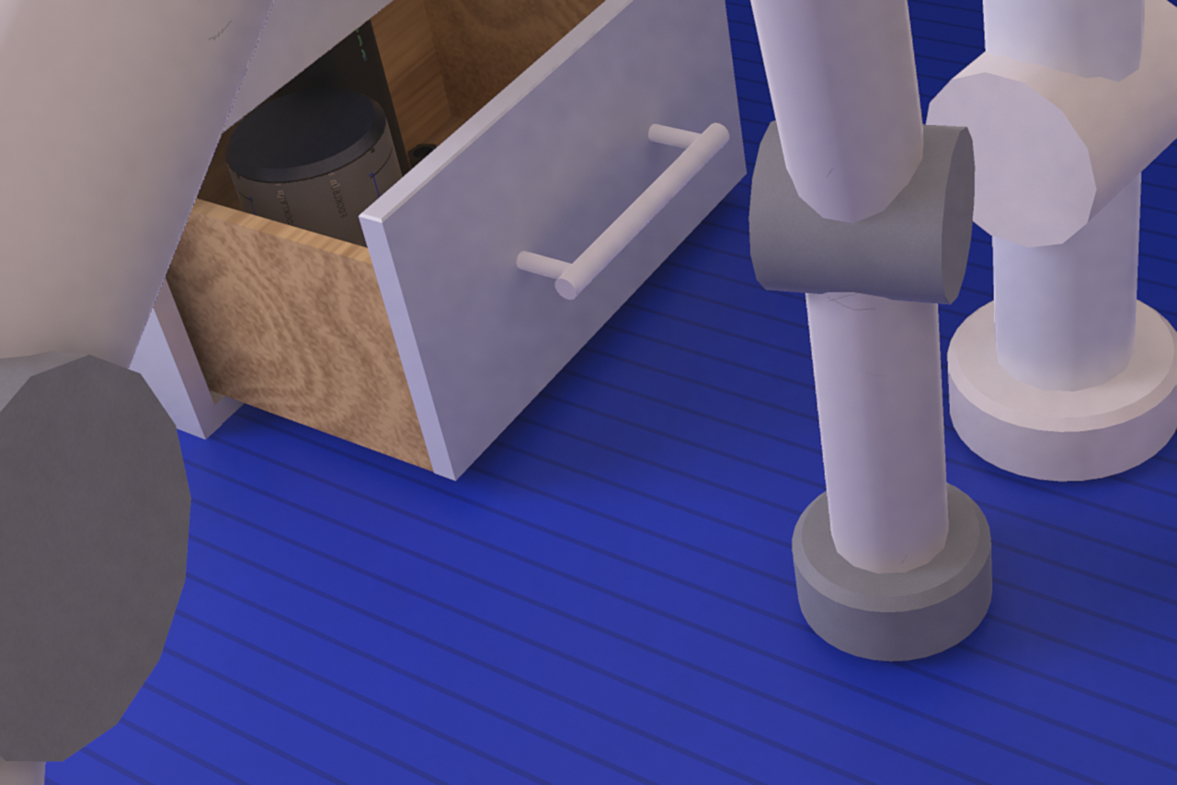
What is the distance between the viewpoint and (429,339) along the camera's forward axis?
745 mm

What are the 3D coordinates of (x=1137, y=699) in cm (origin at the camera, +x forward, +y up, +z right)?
(65.8, -11.1, 19.8)

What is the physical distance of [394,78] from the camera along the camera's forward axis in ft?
3.185

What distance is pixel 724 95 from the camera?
2.922ft

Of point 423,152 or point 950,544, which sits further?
point 423,152

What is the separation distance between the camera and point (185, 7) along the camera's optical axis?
0.261 meters

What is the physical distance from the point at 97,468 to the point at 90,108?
5.0cm

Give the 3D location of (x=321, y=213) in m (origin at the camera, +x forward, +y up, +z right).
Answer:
(0.803, 0.079, -0.118)

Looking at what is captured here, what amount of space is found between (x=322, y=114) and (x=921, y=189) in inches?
13.69

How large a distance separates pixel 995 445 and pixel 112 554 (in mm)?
539

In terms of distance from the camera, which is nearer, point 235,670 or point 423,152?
point 235,670

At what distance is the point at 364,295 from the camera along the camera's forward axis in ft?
2.434

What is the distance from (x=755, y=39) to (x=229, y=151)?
368 millimetres

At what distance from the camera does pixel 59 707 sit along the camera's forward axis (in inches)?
9.98

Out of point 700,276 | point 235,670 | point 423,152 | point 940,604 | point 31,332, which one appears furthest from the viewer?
point 423,152

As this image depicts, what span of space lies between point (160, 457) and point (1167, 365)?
21.84 inches

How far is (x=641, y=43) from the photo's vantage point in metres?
0.817

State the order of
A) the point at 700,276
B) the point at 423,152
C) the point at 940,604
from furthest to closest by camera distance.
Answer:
the point at 423,152
the point at 700,276
the point at 940,604

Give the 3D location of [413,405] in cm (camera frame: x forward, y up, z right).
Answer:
(77.3, -0.6, -7.4)

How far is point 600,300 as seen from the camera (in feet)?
2.776

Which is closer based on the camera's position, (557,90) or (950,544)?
(950,544)

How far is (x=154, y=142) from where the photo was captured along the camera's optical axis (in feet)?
0.856

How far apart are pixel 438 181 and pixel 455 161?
12mm
